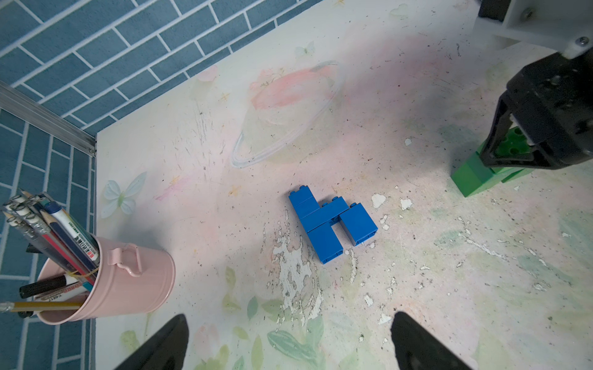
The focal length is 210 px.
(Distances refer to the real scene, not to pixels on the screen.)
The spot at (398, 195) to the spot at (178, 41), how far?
Straight line: 52.9 centimeters.
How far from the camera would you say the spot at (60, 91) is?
Maybe 44.4 centimeters.
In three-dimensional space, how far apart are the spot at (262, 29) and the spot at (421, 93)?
It's about 38.1 centimeters.
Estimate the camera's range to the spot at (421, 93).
About 33.4 centimeters from the camera.
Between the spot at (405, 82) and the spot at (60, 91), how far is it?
Best guess: 68.9 centimeters.
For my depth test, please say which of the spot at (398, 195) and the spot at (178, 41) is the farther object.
The spot at (178, 41) is further away.
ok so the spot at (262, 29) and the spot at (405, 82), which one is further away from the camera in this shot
The spot at (262, 29).
